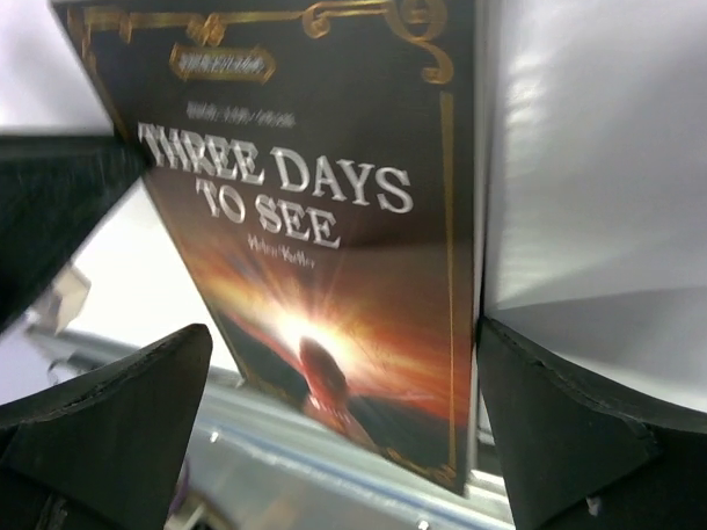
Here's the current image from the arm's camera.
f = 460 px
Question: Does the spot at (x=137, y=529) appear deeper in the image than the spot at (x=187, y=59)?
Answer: No.

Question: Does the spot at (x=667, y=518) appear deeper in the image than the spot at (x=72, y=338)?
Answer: No.

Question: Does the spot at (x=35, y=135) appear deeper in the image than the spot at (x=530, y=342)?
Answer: Yes.

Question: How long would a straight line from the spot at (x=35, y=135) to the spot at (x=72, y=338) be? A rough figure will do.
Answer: 43cm.

